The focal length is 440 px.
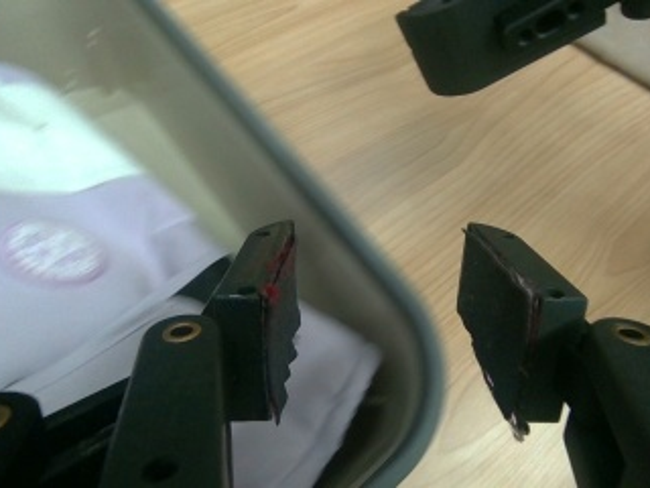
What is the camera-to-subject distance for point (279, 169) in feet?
0.520

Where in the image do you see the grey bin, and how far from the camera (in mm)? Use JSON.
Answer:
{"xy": [386, 306], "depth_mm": 138}

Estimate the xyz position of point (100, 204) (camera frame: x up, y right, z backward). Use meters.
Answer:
(0.015, -0.087, -0.173)

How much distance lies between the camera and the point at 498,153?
284mm

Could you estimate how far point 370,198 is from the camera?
0.256 metres

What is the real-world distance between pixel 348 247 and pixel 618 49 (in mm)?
336

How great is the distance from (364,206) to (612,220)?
0.521 feet

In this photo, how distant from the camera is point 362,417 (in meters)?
0.139

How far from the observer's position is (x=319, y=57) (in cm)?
30.5

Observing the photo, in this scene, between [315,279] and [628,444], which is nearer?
[628,444]

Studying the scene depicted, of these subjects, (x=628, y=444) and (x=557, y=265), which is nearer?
(x=628, y=444)

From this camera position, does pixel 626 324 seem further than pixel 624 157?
No

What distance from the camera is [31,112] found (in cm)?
18.4

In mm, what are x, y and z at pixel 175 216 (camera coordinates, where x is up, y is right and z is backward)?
(11, -59, -177)

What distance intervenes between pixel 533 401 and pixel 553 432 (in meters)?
0.161

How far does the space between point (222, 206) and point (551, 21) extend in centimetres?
17.5

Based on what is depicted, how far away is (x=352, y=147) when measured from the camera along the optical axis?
0.891 feet

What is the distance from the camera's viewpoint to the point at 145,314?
136 millimetres
